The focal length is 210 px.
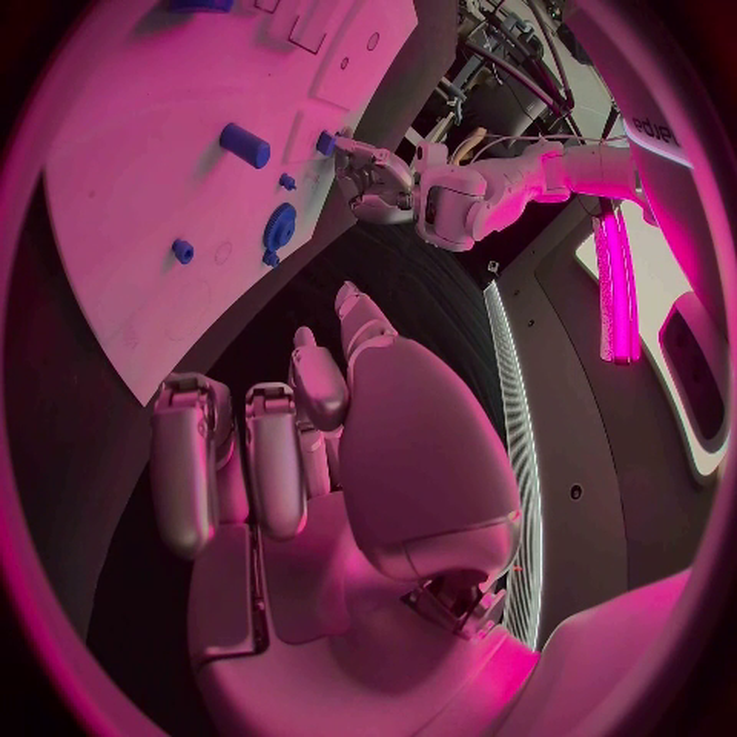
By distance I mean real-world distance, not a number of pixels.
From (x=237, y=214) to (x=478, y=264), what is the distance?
2.898 meters

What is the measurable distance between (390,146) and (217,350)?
0.601 m

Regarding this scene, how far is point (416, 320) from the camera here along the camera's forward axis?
1.257 metres

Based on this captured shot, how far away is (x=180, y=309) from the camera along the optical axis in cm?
15.3

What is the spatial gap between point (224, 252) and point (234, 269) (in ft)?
0.117

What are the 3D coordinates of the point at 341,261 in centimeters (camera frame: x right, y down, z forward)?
(-11.8, -47.3, 107.3)

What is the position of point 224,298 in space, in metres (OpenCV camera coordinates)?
(-0.181, -0.074, 0.229)

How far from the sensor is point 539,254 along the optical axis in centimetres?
180.3

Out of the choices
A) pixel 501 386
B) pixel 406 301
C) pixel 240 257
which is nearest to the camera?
pixel 240 257

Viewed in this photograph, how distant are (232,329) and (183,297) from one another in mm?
164

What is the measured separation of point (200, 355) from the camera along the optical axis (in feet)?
0.788

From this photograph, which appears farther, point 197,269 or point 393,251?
point 393,251

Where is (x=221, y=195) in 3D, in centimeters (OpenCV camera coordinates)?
(-12.0, -11.8, 12.7)

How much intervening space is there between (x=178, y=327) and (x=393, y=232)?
182.1 centimetres

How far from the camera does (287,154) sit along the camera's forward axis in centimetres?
16.8

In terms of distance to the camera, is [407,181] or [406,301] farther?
[406,301]

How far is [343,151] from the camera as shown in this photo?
222 mm

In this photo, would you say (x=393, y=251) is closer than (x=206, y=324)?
No

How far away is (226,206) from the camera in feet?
0.463

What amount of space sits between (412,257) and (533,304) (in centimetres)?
130.5

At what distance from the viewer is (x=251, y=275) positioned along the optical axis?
0.263 meters

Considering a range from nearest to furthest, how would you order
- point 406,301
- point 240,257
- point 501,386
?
point 240,257 → point 406,301 → point 501,386

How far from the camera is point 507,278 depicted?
2.192m
